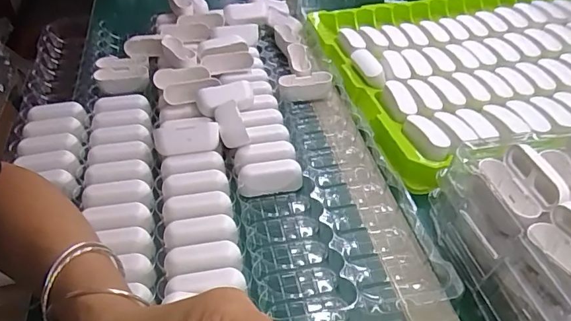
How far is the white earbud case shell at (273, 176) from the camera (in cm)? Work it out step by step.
Opposite edges: (237, 182), (302, 173)
Physical size ≈ 6.6 cm
Size in pixels = √((302 − 237)² + (182 − 173)²) = 66 px
Focal length ≈ 450 px
Depth = focal length × physical size / size in pixels = 450 × 6.6 / 66 = 45.0 cm
